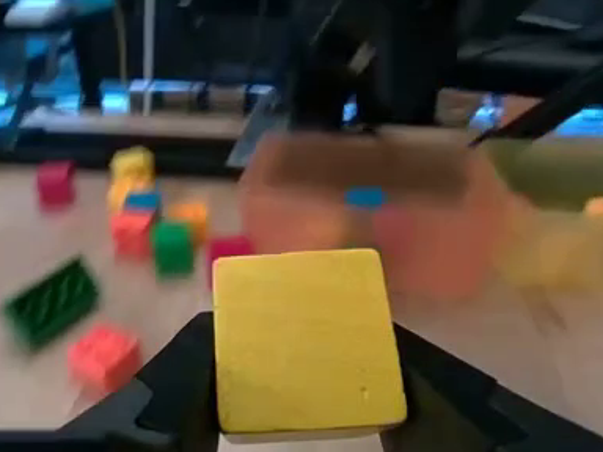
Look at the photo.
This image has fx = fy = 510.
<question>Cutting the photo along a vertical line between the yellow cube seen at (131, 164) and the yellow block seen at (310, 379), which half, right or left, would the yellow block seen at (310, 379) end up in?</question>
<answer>right</answer>
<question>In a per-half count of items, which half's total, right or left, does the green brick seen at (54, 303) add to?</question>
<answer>left</answer>
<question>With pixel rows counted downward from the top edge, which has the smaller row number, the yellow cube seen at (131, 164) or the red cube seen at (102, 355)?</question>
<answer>the yellow cube</answer>
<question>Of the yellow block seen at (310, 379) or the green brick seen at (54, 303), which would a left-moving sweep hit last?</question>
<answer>the green brick</answer>
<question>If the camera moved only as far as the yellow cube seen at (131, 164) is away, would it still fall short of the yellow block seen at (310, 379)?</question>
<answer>no</answer>
